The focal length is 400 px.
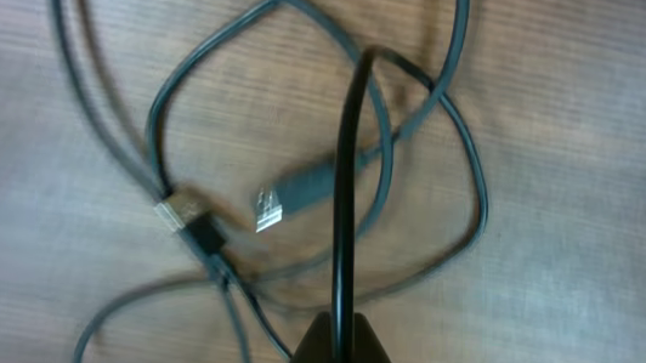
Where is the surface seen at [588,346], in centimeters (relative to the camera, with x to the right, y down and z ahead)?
(12.8, 8.0, 18.1)

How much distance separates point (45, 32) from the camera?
0.457 ft

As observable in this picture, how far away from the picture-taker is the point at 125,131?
0.153 meters

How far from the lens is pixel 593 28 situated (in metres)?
0.122

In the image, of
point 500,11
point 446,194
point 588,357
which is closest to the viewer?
point 500,11

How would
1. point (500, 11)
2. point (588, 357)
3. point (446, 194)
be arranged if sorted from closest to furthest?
point (500, 11), point (446, 194), point (588, 357)

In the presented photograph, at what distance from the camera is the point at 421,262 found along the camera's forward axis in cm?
16.8

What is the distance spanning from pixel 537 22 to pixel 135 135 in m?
0.147

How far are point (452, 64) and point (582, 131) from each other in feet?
0.180

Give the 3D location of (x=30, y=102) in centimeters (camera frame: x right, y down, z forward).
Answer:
(-10.8, -2.9, 15.1)

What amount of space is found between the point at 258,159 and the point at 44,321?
0.491ft

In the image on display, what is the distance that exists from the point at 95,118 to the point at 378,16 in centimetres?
11.0

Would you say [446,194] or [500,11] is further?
[446,194]

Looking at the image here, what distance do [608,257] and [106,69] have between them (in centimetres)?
21.1

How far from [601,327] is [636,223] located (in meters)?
0.057

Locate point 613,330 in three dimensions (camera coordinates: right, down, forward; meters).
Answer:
(0.137, 0.070, 0.176)

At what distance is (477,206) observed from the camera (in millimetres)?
154

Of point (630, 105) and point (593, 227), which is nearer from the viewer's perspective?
point (630, 105)

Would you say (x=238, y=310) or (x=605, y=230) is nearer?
(x=605, y=230)

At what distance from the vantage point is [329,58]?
0.134m

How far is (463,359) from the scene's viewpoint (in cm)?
19.2

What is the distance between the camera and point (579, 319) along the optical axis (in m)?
0.175

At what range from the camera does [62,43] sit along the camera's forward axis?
14.0cm
